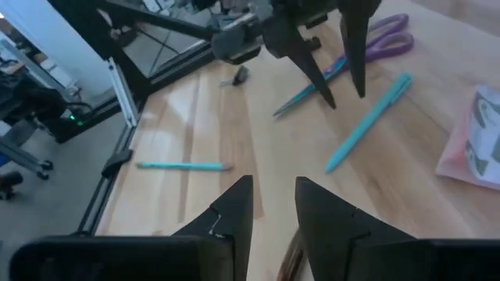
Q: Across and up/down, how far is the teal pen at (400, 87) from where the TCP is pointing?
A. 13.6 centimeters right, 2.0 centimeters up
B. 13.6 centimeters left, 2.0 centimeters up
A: A.
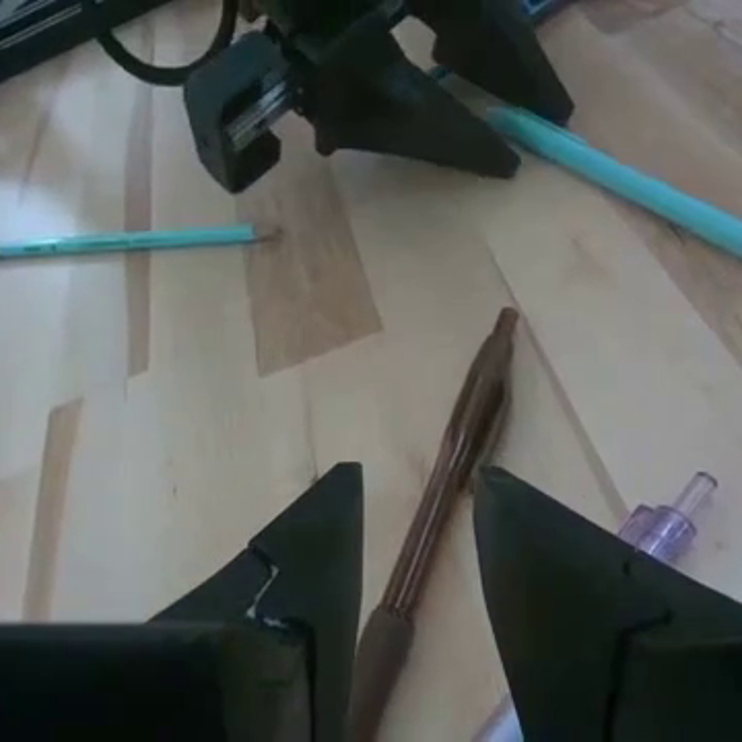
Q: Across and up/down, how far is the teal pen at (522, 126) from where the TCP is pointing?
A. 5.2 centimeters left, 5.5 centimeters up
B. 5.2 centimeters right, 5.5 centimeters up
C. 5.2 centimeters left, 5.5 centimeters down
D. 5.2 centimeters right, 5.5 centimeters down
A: B.
